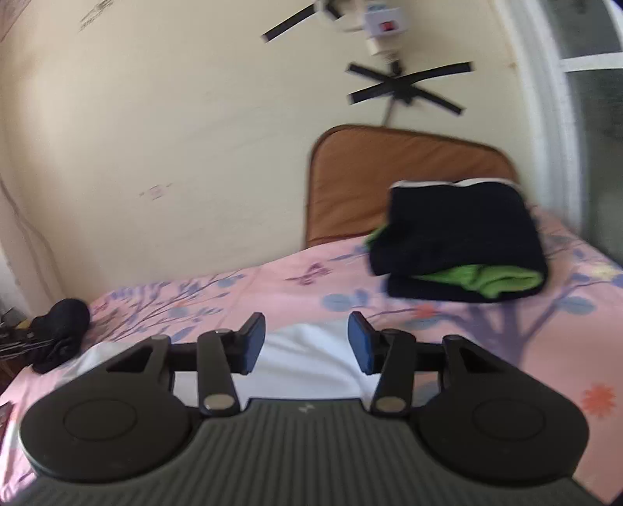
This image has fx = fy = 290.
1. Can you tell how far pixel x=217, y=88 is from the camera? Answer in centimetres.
about 40.5 centimetres
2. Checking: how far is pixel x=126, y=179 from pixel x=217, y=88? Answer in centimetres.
about 25.5 centimetres
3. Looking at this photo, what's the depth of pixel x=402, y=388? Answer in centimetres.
about 6.0 centimetres
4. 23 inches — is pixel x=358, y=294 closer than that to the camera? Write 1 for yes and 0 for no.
1
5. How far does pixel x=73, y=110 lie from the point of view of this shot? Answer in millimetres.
about 423 millimetres
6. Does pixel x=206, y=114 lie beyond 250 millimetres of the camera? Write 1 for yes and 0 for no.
1
